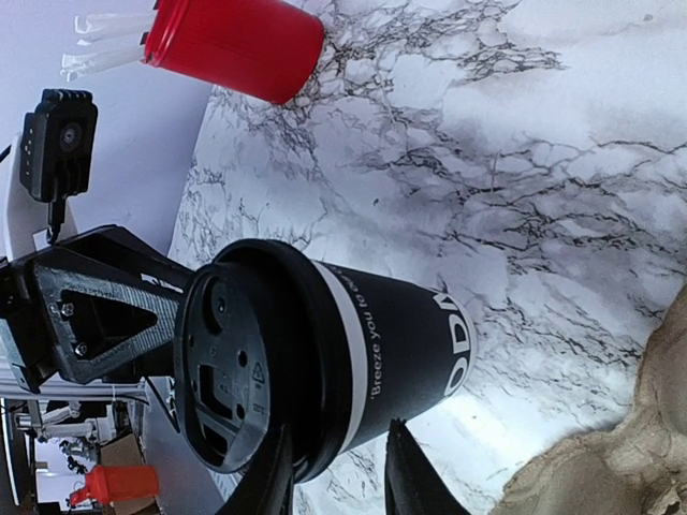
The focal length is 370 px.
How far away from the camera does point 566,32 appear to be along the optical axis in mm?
144

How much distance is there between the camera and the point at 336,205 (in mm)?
274

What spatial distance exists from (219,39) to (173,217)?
1.409 feet

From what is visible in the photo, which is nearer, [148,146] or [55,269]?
[55,269]

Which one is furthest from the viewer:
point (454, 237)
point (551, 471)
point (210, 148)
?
point (210, 148)

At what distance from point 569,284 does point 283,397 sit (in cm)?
13.0

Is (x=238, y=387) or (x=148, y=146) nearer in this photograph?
(x=238, y=387)

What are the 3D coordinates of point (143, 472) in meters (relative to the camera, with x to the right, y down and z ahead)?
(-0.433, 0.492, 0.660)

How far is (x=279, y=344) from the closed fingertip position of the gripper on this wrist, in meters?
0.032

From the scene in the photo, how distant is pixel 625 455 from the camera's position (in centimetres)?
9.7

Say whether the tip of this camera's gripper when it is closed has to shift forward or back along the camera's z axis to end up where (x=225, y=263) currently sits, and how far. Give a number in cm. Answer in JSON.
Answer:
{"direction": "forward", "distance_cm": 2.1}

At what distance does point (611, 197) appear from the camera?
0.426 feet

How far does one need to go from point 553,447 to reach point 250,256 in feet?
0.508

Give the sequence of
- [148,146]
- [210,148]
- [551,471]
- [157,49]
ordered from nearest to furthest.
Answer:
[551,471], [157,49], [210,148], [148,146]

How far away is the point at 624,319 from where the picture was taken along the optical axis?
0.121 metres

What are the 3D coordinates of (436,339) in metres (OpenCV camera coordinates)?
(0.040, 0.033, 0.139)

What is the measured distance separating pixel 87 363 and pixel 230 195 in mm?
307

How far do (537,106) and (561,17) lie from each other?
58 mm

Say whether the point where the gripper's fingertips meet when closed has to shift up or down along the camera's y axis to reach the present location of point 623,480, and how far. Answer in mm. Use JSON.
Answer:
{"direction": "down", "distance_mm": 38}

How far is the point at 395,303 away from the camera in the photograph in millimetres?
130

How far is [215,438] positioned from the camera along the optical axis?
120 millimetres

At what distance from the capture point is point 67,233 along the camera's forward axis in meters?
0.179

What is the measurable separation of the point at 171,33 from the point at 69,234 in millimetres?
178

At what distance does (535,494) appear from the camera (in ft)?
0.414

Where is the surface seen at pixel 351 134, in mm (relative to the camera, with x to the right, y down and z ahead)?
(12, -90, 269)

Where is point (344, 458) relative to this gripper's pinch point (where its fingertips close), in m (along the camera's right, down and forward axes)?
(0.005, 0.093, 0.143)

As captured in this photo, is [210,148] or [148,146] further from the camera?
[148,146]
